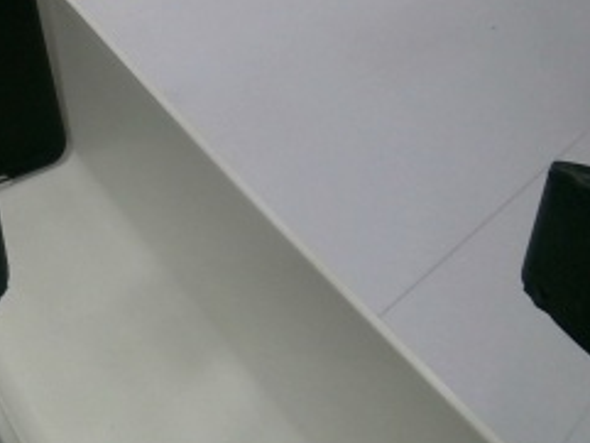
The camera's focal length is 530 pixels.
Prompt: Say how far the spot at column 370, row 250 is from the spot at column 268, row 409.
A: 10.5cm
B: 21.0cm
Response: A

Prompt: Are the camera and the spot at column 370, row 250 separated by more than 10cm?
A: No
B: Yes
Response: B

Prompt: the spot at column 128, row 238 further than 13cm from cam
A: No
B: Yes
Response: B

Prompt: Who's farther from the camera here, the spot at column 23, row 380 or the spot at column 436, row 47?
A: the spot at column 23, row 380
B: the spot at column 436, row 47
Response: B

